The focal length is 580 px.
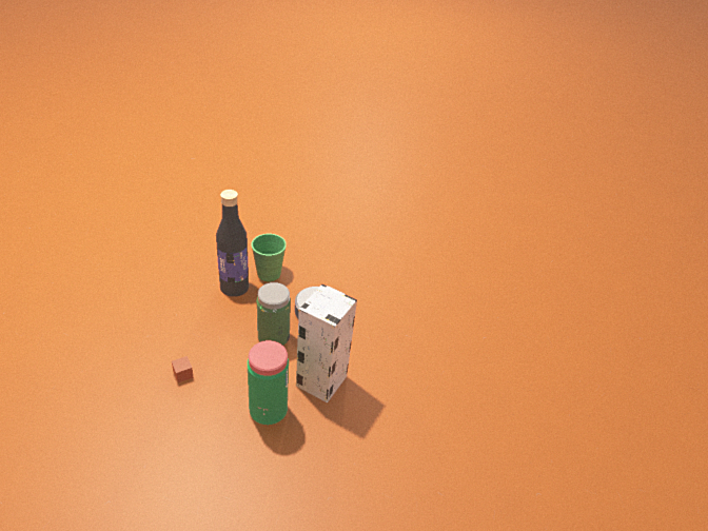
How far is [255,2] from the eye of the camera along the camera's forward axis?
102.61 inches

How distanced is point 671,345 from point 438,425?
1.786 feet

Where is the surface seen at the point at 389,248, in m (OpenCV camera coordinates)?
(0.081, -0.040, 1.338)

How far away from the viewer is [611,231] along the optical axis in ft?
4.83

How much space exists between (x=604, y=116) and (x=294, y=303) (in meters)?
1.40

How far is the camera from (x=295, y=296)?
1.19 m

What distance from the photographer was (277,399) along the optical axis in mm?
908

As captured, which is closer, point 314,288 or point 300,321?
point 300,321

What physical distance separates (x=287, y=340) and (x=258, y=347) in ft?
0.64

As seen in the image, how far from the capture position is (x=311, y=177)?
1.54 metres

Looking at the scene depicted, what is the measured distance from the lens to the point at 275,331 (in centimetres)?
104.1

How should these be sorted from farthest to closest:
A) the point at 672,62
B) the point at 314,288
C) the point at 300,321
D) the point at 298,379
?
1. the point at 672,62
2. the point at 314,288
3. the point at 298,379
4. the point at 300,321

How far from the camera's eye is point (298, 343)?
0.94 m

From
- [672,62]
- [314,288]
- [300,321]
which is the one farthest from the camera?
[672,62]

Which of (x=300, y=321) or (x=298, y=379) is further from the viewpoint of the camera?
(x=298, y=379)

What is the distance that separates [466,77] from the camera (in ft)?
7.04

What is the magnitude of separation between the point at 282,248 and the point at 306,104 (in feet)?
2.69

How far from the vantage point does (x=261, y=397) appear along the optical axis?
2.943 feet

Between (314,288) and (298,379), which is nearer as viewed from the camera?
(298,379)

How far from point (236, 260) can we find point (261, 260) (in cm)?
7.0

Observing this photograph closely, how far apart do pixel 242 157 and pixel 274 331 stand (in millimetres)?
704

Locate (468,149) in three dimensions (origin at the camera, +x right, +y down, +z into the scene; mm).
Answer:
(339, -347, 1731)

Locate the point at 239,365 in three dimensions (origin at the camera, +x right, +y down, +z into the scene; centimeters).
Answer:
(-20.8, 18.1, 103.9)
